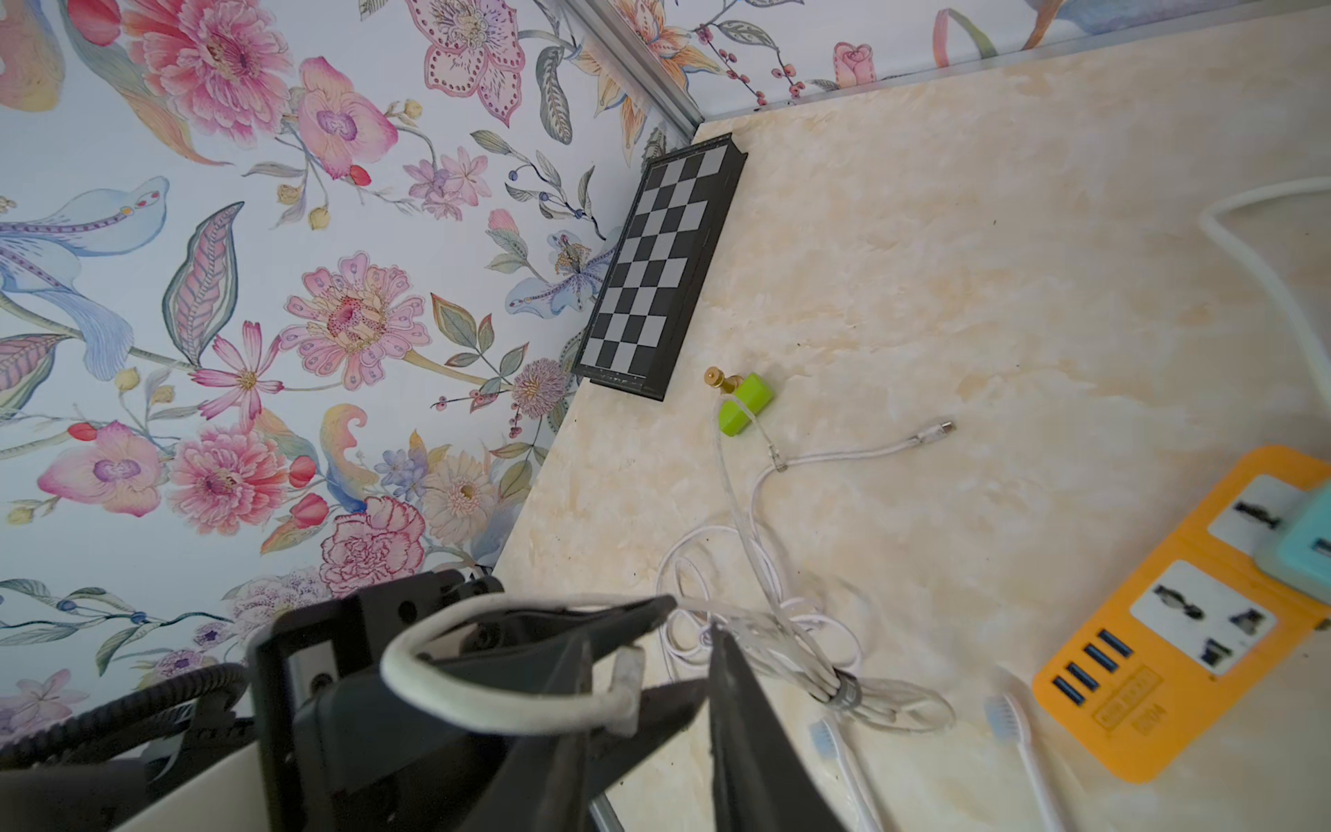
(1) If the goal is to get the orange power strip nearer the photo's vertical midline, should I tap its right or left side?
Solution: right
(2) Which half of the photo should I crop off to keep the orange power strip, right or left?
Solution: left
